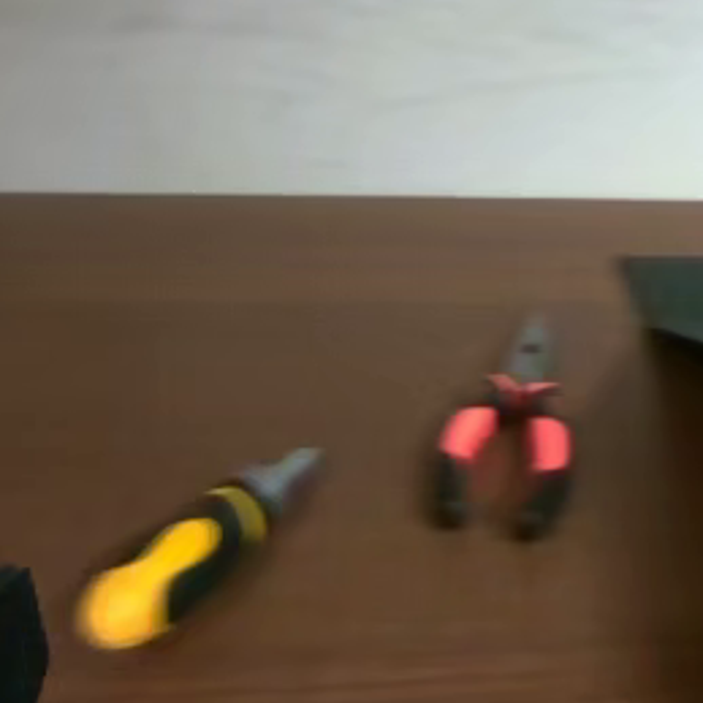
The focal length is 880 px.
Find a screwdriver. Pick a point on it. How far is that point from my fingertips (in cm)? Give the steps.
Where the fingertips would meet: pixel (447, 609), depth ≈ 9.5 cm
Screwdriver: pixel (145, 593), depth ≈ 27.3 cm
Ahead = object depth - fingertip depth = 27.3 - 9.5 = 17.8 cm
Right of the fingertips ≈ -9.6 cm
Down from the fingertips ≈ 5.8 cm
Total distance = √(ahead² + right² + down²) = √(17.8² + (-9.6)² + 5.8²) = 21.0 cm
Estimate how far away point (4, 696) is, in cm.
8.8
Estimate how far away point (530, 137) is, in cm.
61.0
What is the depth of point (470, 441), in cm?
36.3
